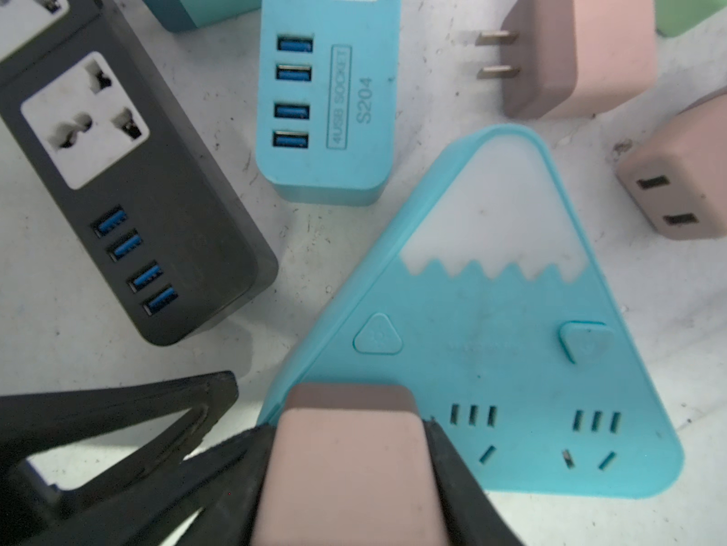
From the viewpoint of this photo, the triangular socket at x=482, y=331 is 10.0 centimeters away.
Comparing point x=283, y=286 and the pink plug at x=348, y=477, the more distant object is point x=283, y=286.
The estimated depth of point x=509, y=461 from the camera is 11.0 centimeters.
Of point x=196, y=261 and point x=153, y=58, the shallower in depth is point x=196, y=261.
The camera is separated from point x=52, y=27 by 9.8 centimeters.
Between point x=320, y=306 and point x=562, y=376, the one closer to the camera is point x=562, y=376.
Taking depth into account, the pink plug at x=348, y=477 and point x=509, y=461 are 6.8 centimeters apart.
